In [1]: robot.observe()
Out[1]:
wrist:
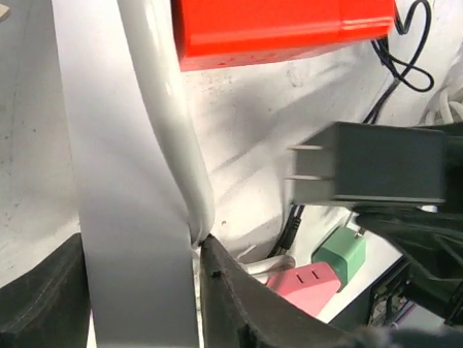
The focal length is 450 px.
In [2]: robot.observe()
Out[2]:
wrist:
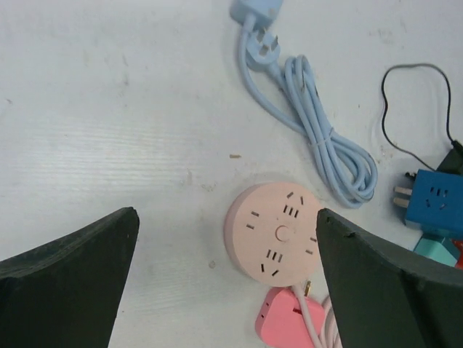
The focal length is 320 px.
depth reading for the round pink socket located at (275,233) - 30 cm
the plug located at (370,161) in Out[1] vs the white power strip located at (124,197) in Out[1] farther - the plug
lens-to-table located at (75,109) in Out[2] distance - 28 cm
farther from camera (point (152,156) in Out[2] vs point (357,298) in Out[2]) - point (152,156) in Out[2]
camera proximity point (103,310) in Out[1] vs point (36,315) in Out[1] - point (36,315) in Out[1]
